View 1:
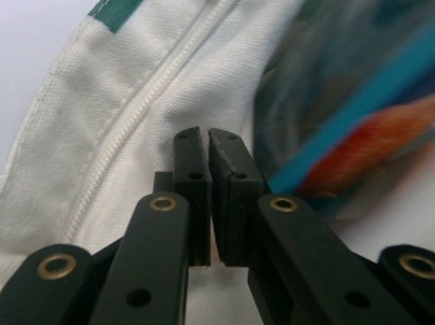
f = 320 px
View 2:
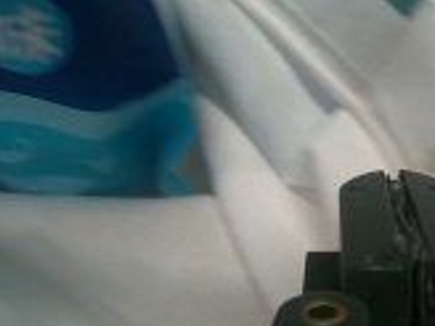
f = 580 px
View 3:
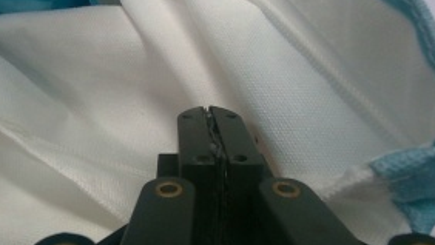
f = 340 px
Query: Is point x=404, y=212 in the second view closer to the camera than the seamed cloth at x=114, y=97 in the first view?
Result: yes
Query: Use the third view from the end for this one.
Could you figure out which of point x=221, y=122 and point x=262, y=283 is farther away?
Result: point x=221, y=122
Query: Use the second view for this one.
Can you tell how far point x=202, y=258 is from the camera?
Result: 13.9 cm
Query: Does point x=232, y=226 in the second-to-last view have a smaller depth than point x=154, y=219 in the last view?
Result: no
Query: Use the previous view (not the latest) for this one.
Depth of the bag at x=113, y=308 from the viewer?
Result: 14.6 cm
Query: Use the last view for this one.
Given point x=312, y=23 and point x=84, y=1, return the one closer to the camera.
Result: point x=312, y=23
